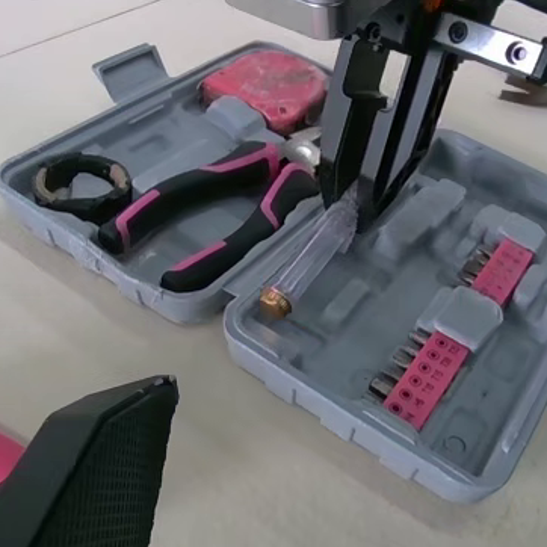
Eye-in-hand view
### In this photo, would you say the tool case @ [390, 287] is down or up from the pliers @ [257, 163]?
down

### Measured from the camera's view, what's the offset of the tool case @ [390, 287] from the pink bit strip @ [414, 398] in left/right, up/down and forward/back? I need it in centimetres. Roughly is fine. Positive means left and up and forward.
+0, +4, +4

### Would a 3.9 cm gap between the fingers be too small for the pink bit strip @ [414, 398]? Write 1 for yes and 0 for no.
0

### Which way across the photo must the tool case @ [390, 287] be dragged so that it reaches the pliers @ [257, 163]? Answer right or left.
left

